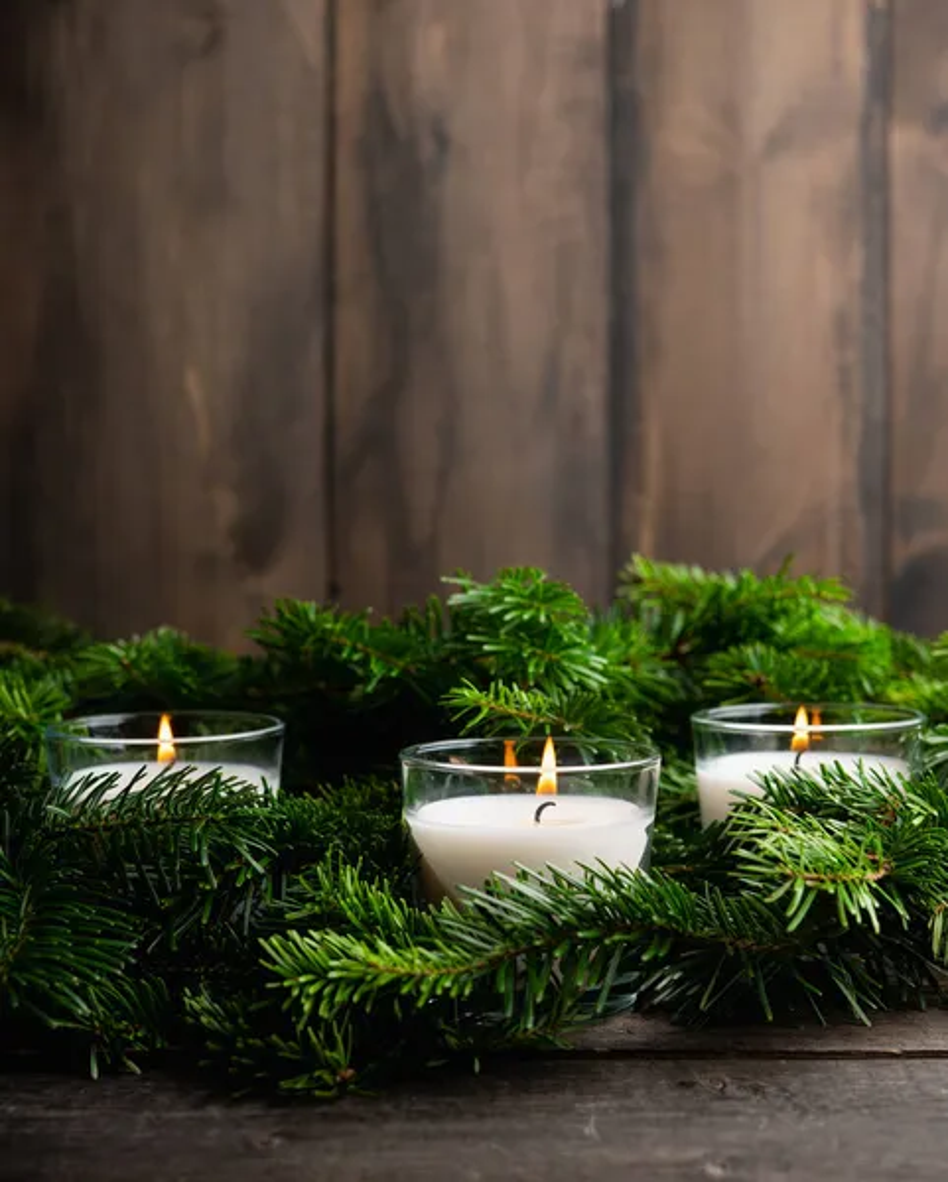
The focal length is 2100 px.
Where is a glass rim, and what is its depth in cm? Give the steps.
Pixel: (460, 745)
Endpoints: (399, 757), (661, 757)
Size in pixels = 661 - 399 = 262 px
True size ≈ 8.7 cm
Distance from the camera = focal length × true size / size in pixels = 2100 × 8.7 / 262 = 69.7 cm
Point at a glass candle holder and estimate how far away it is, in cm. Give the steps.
Pixel: (527, 806)
Endpoints: (405, 816), (655, 796)
Size in pixels = √((655 - 405)² + (816 - 796)²) = 251 px
True size ≈ 8.0 cm
Distance from the camera = focal length × true size / size in pixels = 2100 × 8.0 / 251 = 66.9 cm
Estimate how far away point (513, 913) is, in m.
0.64
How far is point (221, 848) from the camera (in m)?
0.68
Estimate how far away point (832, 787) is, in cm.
70.5
